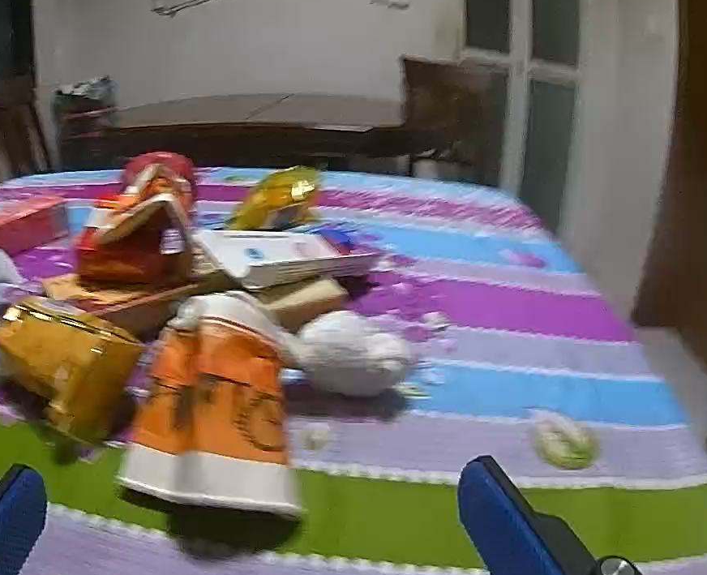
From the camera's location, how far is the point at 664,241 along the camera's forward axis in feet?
5.77

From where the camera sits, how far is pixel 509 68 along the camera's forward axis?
7.056ft

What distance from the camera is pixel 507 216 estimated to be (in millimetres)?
606

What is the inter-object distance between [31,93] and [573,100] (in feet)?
8.11

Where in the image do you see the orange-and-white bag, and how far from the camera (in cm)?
(217, 420), 17.7 cm

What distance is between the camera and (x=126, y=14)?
1.98m

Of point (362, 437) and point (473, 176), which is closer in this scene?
point (362, 437)

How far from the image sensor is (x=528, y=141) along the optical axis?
229.3cm

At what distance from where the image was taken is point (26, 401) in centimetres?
22.4

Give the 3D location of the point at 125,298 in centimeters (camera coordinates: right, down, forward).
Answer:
(-13.9, 0.6, 28.3)

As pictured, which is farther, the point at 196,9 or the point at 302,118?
the point at 196,9

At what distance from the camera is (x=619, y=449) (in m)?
0.23

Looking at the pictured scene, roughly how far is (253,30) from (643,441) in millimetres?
2280

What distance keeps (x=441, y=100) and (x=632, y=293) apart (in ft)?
3.82

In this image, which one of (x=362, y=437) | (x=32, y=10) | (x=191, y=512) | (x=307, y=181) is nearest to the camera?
(x=191, y=512)

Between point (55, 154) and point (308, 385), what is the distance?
2246mm

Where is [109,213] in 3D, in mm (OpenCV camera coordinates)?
(-165, -54, 310)

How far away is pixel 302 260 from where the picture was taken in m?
0.33
